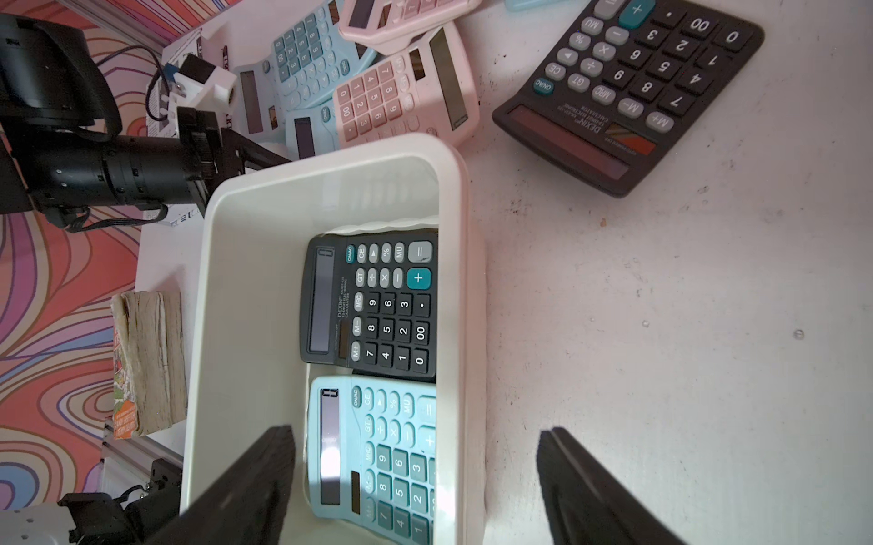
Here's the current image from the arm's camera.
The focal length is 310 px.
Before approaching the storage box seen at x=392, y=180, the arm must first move 2.1 centimeters to the left and 4.9 centimeters up.
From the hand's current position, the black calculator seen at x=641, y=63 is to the right.
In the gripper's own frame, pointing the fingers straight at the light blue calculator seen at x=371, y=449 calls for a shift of 4.5 centimeters to the left and 15.9 centimeters down.
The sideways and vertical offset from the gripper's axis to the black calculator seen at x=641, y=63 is 16.0 centimeters to the right and 11.6 centimeters up.
